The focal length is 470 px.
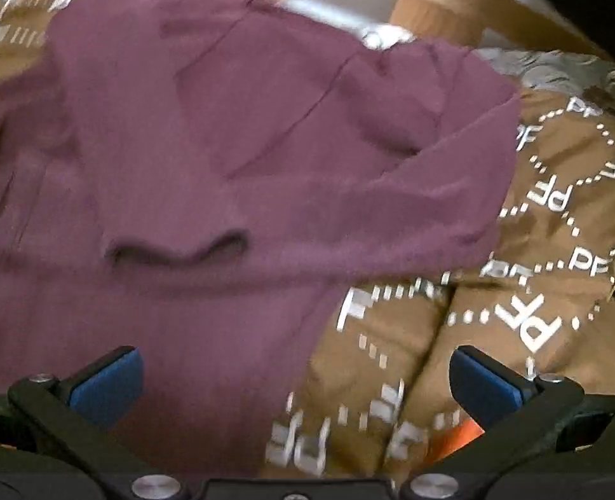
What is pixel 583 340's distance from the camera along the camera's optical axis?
0.778 ft

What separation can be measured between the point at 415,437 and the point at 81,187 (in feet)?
0.778

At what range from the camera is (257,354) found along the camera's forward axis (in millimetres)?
233

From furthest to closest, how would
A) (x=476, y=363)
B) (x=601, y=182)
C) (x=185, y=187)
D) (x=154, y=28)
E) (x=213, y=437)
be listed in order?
(x=154, y=28) → (x=601, y=182) → (x=185, y=187) → (x=213, y=437) → (x=476, y=363)

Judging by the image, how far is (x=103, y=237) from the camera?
25.4cm

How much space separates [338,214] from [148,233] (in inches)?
4.79

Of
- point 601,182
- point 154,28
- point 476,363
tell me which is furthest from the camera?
point 154,28

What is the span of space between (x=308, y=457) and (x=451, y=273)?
0.487 ft

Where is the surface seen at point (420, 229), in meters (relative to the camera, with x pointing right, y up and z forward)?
(0.074, 0.013, 0.302)

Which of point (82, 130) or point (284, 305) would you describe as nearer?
point (284, 305)

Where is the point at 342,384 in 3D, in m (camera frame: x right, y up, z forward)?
(0.018, -0.067, 0.231)

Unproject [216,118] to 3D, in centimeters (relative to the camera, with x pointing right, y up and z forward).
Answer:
(-7.3, 10.6, 36.6)

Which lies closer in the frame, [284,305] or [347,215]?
[284,305]

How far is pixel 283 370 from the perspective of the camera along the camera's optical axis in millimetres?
230

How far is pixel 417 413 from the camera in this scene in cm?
21.4

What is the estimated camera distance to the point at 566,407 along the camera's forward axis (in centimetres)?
7.7

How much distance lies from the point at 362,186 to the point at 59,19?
14.04 inches

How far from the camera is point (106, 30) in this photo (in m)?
0.392

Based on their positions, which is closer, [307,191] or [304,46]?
[307,191]

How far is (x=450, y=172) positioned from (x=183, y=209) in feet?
0.629

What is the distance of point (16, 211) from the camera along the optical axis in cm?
23.9

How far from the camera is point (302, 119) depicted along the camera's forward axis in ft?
1.254

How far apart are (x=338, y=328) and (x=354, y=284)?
0.034 meters
